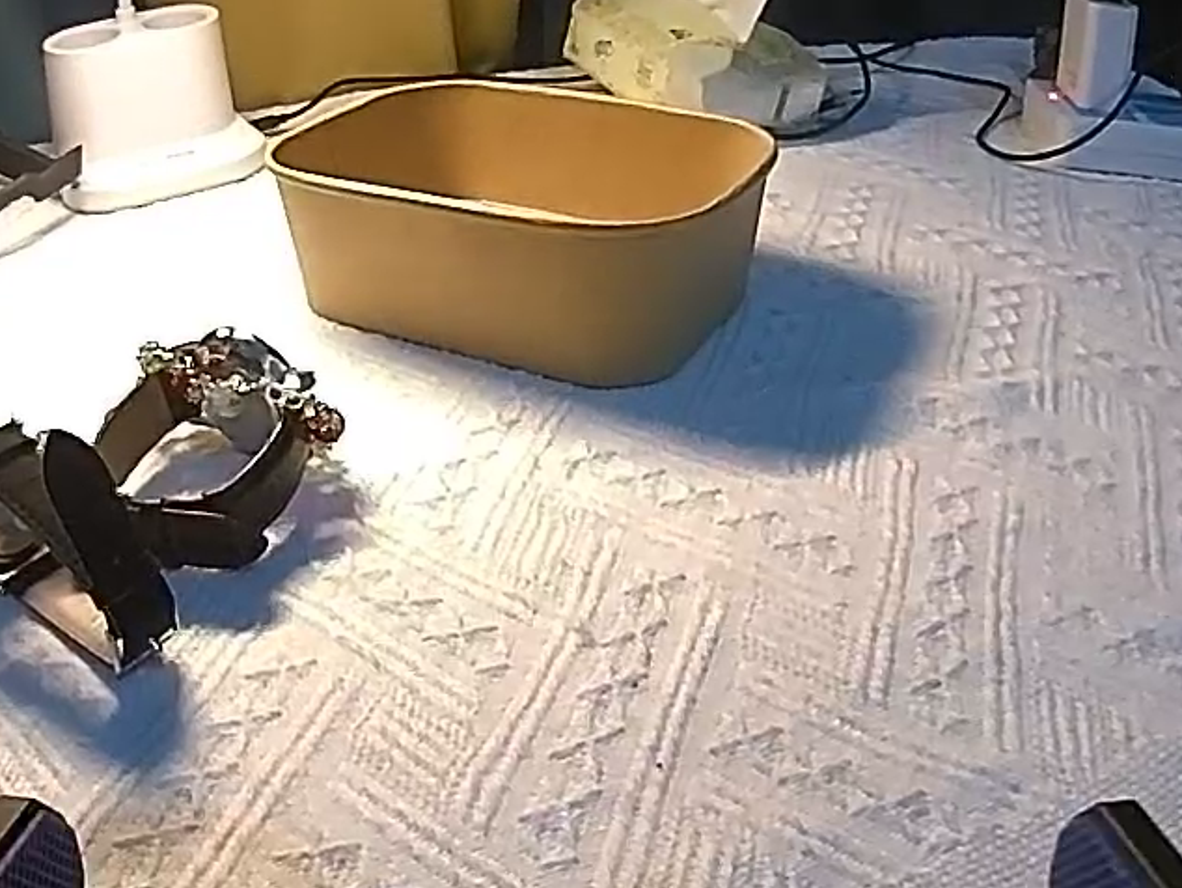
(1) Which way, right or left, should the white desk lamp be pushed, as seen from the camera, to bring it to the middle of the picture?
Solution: right
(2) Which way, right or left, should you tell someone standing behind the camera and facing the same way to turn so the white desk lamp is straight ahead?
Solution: left
